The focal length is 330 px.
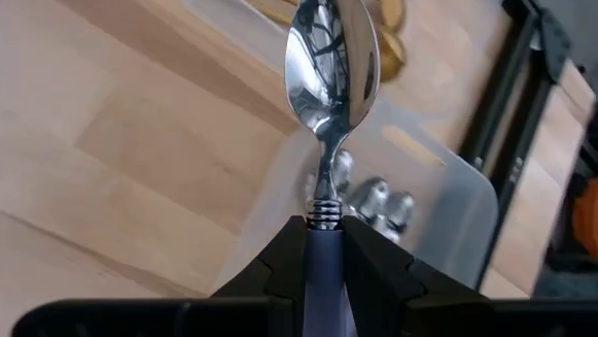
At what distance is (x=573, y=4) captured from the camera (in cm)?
202.4

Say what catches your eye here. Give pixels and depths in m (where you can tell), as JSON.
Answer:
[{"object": "silver spoon", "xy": [332, 55], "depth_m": 0.105}, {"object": "clear container", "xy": [454, 206]}]

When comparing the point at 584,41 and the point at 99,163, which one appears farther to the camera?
the point at 584,41

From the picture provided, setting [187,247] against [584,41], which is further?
[584,41]

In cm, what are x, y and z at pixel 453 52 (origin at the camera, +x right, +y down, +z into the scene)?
(15.0, -11.3, 32.5)

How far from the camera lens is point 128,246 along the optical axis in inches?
7.84

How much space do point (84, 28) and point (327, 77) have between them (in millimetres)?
166

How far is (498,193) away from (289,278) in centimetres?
33.1

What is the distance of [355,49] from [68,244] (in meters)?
0.186

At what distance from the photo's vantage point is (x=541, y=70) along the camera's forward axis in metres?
0.364

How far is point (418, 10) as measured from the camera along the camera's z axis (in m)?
0.305

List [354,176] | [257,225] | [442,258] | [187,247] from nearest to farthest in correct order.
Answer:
[187,247]
[257,225]
[354,176]
[442,258]

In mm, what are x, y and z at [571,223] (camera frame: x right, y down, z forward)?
(1525, 305, 1861)

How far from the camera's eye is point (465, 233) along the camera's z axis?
31.1 centimetres

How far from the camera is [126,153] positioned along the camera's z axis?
7.85 inches

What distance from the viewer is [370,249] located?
8.0 cm

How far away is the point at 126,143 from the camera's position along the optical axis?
0.199 metres

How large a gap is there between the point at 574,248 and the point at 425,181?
2.163 metres
